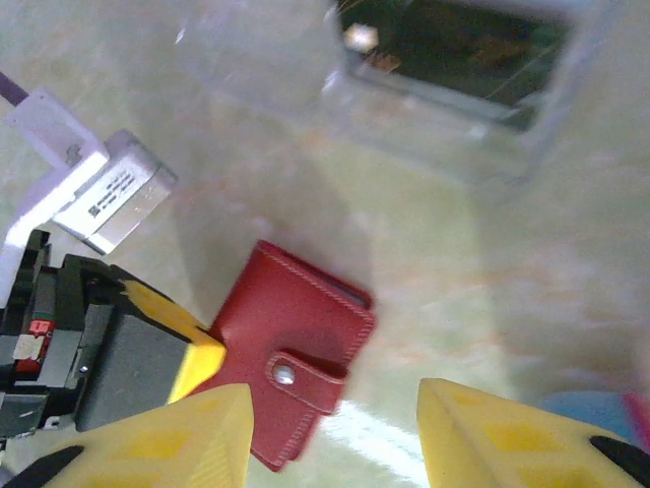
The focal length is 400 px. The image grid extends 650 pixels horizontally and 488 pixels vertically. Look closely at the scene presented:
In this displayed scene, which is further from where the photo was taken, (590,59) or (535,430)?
(590,59)

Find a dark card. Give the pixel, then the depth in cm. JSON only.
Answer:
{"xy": [457, 46], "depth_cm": 14.6}

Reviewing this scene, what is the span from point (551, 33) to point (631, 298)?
0.116 metres

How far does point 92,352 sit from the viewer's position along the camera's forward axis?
0.164 m

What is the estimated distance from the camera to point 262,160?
0.236 meters

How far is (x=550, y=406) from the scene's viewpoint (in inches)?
6.37

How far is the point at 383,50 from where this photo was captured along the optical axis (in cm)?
16.4

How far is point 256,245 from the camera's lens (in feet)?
0.706

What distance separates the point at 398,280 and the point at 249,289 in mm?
81

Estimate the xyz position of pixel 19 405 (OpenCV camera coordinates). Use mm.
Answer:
(-101, 52, 128)

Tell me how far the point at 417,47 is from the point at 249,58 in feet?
0.411

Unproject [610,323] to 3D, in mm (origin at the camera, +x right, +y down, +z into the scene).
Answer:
(123, 34, 170)

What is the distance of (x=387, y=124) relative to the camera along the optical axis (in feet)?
0.684

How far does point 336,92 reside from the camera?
0.720 feet

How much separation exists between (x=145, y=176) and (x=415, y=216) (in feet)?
0.413

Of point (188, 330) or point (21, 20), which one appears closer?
point (188, 330)

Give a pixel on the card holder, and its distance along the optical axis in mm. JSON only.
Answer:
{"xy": [289, 346], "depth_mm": 209}

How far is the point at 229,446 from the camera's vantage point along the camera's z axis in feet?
0.245

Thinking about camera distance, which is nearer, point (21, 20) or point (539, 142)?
point (539, 142)
